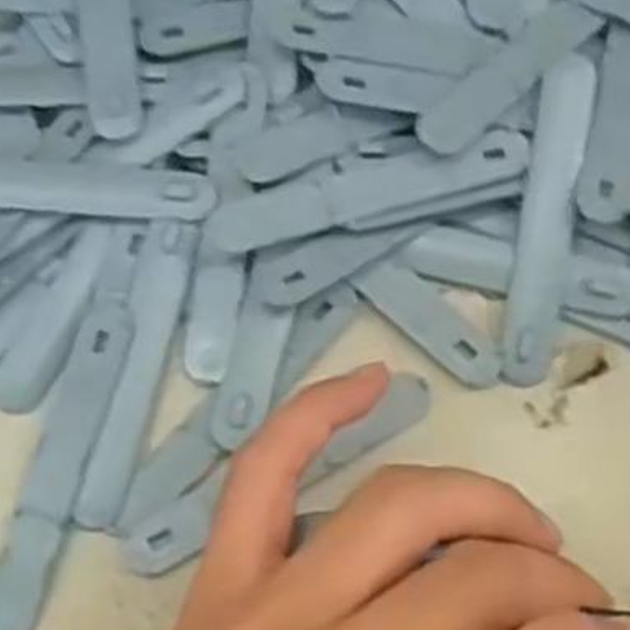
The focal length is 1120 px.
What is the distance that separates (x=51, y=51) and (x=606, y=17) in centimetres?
17.0

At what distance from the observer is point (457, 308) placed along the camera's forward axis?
328 mm

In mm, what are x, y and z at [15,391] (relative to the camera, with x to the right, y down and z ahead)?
(-85, 22, 322)

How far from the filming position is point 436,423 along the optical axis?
0.32 meters

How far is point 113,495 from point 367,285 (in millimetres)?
94

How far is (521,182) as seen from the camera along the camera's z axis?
330 mm

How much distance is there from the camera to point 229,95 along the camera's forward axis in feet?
1.11

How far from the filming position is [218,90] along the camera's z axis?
33.8cm

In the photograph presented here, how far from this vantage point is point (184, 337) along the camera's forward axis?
32.7cm

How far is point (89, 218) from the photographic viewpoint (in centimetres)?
33.4

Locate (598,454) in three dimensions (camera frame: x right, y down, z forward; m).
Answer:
(0.080, 0.039, 0.314)

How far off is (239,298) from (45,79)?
0.09m

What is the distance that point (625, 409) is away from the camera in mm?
318

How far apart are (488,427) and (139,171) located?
0.13m

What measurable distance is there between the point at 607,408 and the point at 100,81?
17.6 cm

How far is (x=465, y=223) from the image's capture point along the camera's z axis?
1.110ft

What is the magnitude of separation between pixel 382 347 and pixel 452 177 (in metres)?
0.05

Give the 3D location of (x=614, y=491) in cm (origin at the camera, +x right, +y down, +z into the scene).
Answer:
(8.4, 4.9, 31.0)
